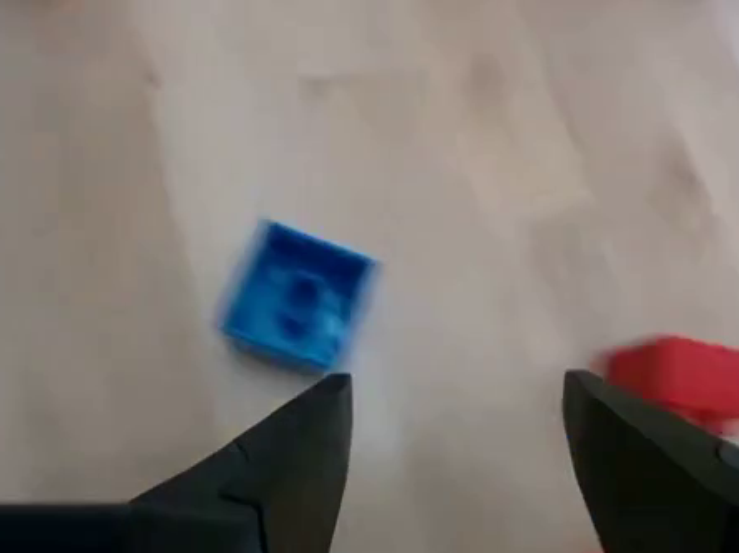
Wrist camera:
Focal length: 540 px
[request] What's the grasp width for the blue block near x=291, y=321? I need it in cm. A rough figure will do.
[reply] 3
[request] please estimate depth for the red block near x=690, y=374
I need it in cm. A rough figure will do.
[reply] 15
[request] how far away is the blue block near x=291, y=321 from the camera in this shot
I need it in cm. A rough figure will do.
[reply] 14
